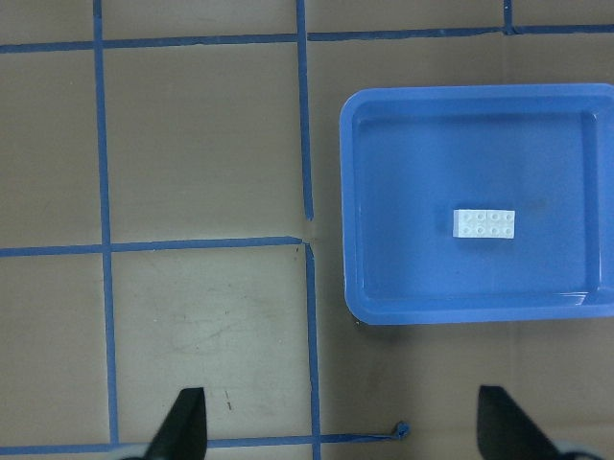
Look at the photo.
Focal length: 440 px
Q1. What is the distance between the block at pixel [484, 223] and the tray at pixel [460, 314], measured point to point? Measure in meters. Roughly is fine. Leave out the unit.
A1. 0.11

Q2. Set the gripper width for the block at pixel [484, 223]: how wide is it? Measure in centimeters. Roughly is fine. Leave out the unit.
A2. 3

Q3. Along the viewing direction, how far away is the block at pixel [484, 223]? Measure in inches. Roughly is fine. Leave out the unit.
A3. 20

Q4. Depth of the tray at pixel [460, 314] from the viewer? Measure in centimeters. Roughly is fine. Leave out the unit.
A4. 50

